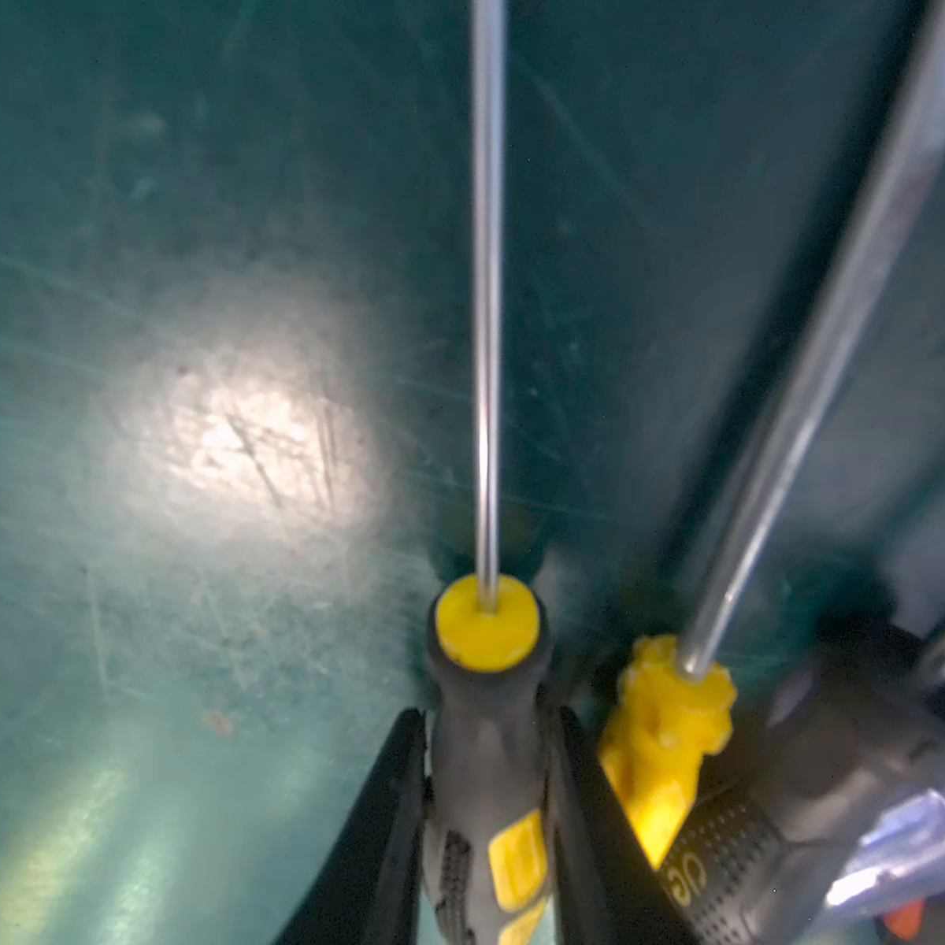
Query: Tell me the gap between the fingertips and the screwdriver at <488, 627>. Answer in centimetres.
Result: That's about 3.9 centimetres.
